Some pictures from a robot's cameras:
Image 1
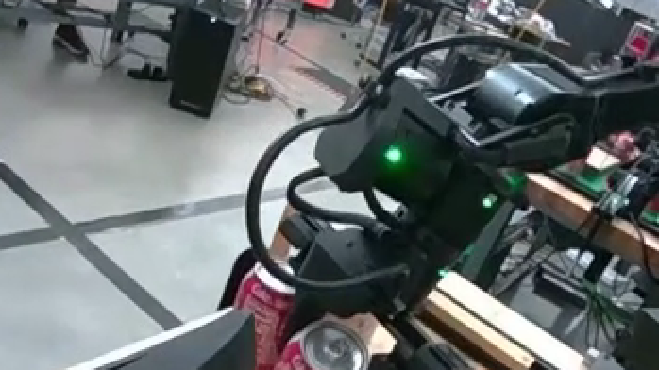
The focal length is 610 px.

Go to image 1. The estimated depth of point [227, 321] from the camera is 0.1 meters.
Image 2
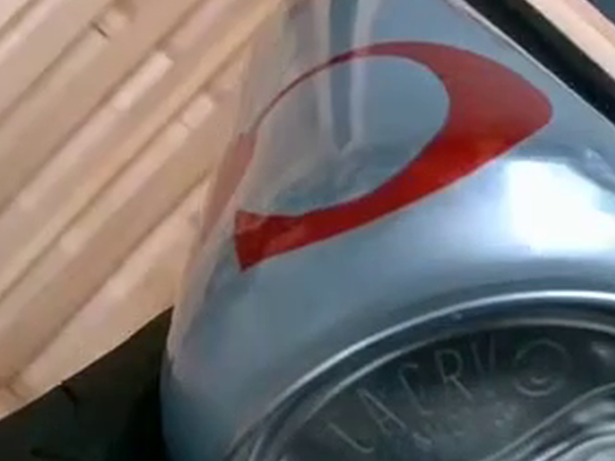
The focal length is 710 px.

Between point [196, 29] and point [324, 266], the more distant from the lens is point [196, 29].
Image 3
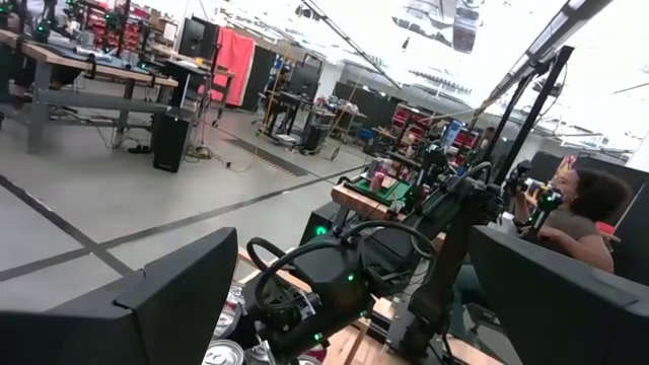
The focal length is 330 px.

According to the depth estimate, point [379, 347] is 0.7 meters from the camera.
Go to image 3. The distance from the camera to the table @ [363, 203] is 1.8 meters.
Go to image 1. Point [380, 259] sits 0.4 meters from the camera.
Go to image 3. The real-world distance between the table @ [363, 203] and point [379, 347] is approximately 1.1 meters.
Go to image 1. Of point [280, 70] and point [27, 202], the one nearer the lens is point [27, 202].
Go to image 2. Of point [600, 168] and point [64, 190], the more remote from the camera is point [64, 190].
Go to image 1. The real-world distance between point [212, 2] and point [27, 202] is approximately 1.9 meters.
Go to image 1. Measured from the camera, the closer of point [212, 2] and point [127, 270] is point [127, 270].
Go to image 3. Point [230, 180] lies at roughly 3.7 meters from the camera.
